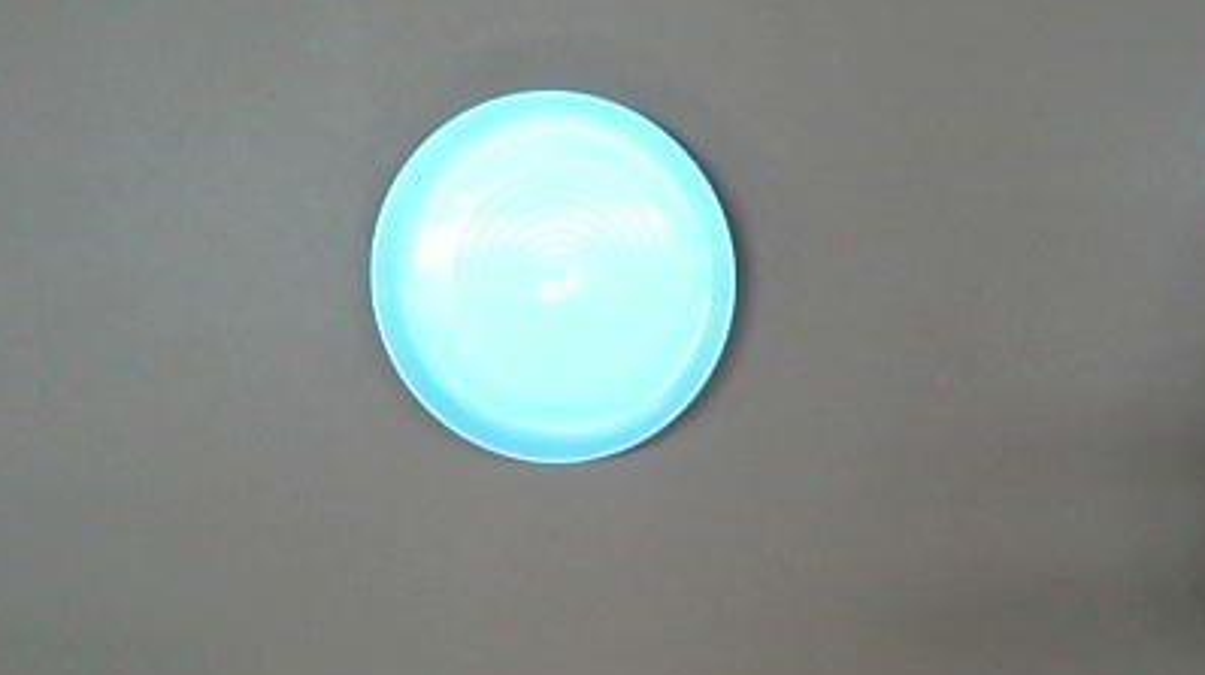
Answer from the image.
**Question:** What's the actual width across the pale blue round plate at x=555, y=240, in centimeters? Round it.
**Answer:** 18

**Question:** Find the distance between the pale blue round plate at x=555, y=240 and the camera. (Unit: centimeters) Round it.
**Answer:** 60

